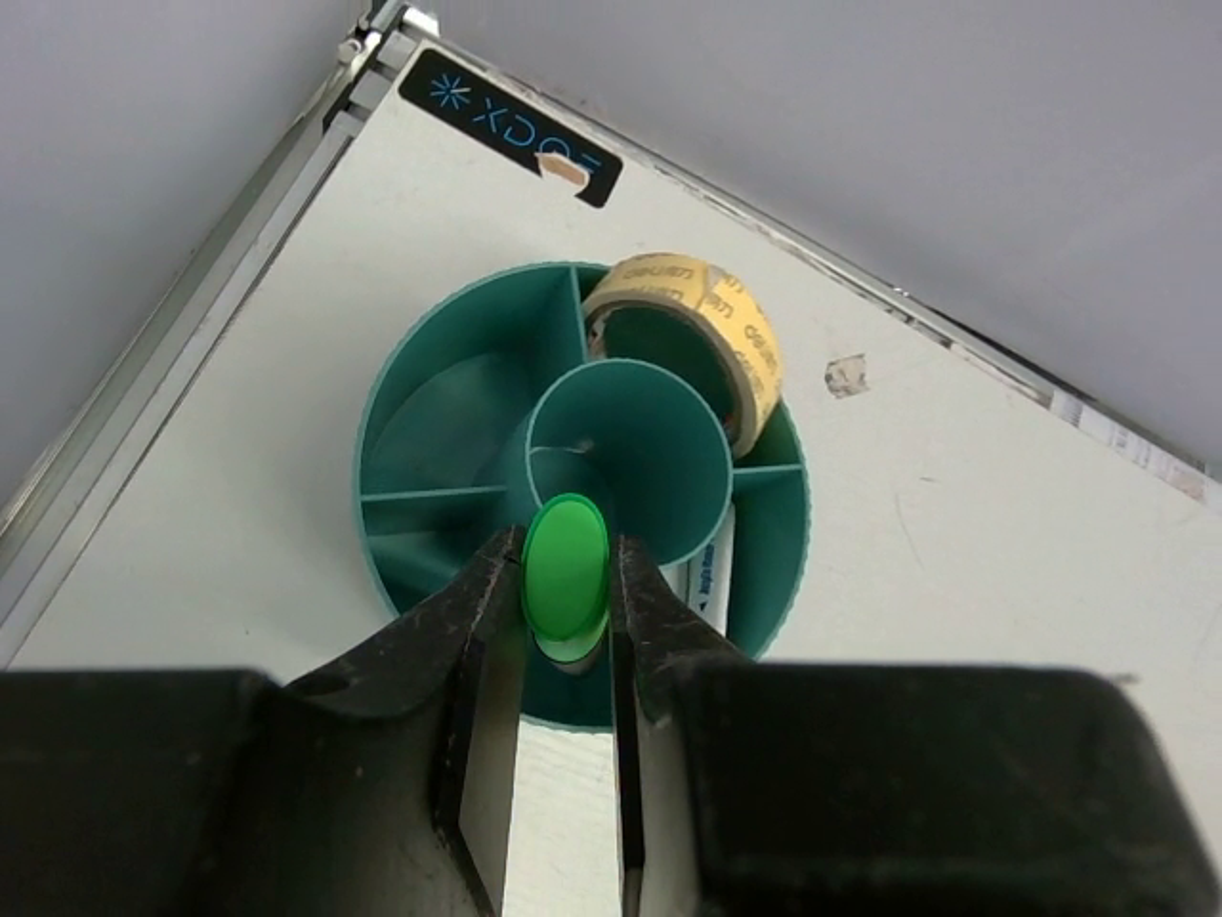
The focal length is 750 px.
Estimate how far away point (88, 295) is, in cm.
27.6
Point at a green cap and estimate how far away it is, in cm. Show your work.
Location: (566, 553)
Edges: (566, 493), (566, 661)
Size in pixels = 661 - 493 = 168 px
Real size ≈ 2.9 cm
Depth = focal length × real size / size in pixels = 750 × 2.9 / 168 = 12.9 cm
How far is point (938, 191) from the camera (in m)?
0.38
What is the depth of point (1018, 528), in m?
0.41
